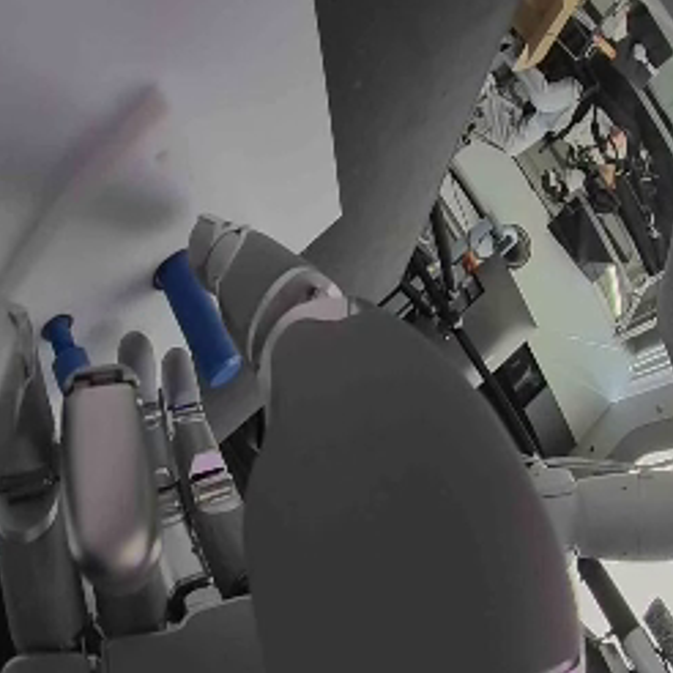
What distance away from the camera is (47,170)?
2.79 inches

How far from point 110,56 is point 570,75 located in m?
2.86

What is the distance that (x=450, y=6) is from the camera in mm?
150

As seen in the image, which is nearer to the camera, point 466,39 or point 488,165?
point 466,39

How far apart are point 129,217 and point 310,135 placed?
0.08 metres

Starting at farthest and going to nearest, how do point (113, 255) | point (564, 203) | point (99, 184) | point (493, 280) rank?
1. point (564, 203)
2. point (493, 280)
3. point (113, 255)
4. point (99, 184)

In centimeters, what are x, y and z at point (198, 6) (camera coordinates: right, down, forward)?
(-3.1, -6.6, 7.3)

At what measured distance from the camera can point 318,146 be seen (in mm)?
161

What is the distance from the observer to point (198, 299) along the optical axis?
0.422ft

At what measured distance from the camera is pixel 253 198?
15.2 cm

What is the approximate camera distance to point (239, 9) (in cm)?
8.2

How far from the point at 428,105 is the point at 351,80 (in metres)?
0.09

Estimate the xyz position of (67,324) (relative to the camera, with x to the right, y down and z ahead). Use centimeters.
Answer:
(-9.2, -0.5, 10.5)

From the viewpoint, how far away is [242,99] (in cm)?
10.7

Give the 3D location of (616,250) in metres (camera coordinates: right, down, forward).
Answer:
(2.452, -0.639, 2.715)

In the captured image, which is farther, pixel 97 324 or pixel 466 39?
pixel 466 39

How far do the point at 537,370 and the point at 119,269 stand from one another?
376.9 cm

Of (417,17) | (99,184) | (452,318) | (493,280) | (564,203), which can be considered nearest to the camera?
(99,184)

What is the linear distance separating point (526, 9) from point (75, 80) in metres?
2.42

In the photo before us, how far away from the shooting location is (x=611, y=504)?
0.38 meters

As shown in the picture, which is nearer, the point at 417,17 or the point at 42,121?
the point at 42,121

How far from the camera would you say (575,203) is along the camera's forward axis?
2.83 m

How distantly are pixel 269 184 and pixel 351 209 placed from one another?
118 mm
